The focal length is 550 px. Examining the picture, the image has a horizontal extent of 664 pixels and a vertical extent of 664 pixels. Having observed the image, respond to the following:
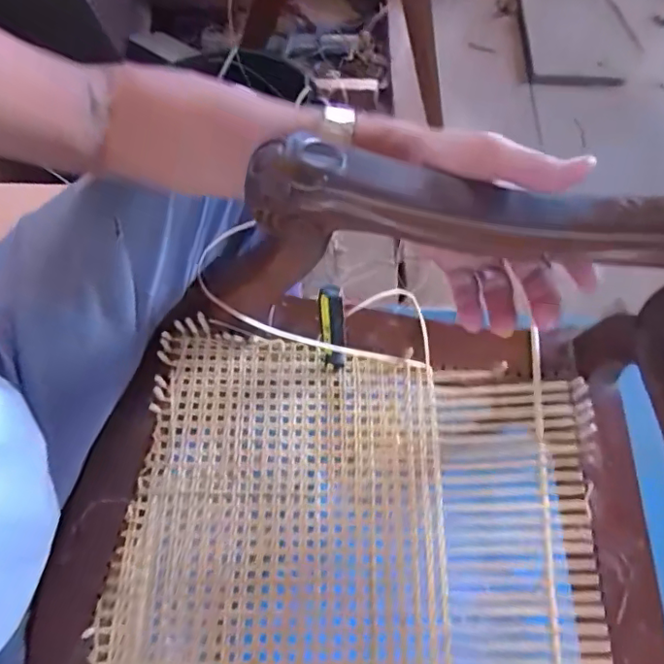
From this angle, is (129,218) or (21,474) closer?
(21,474)

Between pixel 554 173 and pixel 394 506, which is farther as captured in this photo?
pixel 394 506

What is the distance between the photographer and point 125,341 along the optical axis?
50.9 centimetres

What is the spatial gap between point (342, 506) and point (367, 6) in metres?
1.354

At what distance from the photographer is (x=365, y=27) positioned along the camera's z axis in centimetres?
130.8

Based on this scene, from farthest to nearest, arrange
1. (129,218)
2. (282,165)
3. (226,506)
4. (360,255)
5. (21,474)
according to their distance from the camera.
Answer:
(360,255)
(226,506)
(129,218)
(21,474)
(282,165)

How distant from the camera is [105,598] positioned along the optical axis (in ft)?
1.557

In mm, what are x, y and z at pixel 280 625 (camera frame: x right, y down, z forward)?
(-44, 250, 469)

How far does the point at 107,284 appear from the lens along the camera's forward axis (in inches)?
18.82

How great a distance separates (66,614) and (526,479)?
0.424m

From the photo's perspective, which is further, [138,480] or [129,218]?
[138,480]

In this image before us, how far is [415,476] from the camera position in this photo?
520 millimetres

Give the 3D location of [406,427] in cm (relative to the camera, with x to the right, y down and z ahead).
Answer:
(7.2, 9.2, 53.4)

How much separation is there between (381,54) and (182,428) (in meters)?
1.157

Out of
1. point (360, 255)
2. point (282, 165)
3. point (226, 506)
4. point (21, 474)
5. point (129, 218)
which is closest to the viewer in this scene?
point (282, 165)

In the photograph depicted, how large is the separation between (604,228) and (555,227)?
2.9cm

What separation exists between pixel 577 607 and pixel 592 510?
0.279ft

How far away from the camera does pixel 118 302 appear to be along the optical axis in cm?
48.7

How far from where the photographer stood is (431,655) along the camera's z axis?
1.507 ft

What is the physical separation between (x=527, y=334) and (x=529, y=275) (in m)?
0.181

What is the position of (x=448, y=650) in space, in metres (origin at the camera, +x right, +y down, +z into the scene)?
(0.098, 0.267, 0.462)

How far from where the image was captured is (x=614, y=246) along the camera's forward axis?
345 millimetres

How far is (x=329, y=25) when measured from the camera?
1312 millimetres
